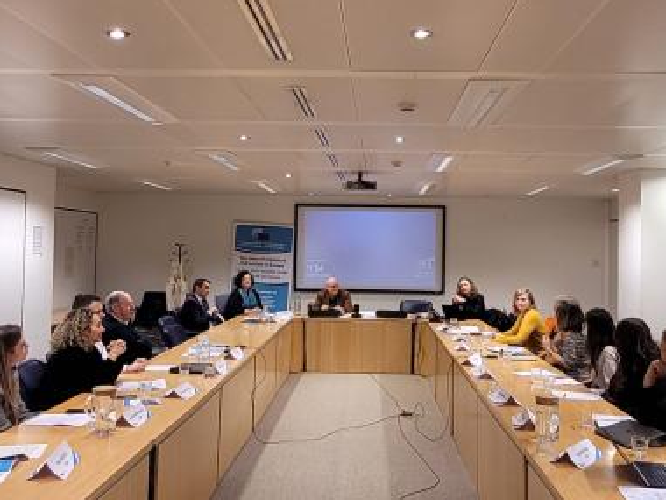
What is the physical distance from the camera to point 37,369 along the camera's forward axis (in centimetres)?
384

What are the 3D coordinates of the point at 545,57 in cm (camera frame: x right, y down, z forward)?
(102, -92, 289)

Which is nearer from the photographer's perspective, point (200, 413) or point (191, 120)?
point (200, 413)

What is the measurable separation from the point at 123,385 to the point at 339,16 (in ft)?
7.92

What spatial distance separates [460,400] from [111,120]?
11.2 ft

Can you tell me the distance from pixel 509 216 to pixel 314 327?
4.23 meters

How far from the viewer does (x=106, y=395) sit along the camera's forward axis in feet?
9.17

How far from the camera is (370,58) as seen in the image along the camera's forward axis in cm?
299

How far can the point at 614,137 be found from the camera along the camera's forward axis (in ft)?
15.8

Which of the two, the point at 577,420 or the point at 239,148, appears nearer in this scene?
the point at 577,420

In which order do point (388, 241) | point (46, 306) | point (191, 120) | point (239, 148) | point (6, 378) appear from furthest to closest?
point (388, 241), point (46, 306), point (239, 148), point (191, 120), point (6, 378)

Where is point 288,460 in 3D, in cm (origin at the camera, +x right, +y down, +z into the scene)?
(-33, 157, 463)

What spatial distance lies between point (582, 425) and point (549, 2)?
193cm

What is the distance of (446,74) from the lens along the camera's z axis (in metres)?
3.22

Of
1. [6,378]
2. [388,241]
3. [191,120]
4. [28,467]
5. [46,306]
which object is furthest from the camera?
[388,241]

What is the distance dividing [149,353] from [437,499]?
261cm

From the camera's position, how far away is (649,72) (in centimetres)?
312

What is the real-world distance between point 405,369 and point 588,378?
11.4ft

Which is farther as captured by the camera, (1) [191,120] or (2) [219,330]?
(2) [219,330]

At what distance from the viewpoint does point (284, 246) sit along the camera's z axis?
1051 centimetres

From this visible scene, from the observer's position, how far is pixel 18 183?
6.51 metres

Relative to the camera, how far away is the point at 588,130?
458 cm

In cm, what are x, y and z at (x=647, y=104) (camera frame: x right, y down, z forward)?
(195, -90, 376)
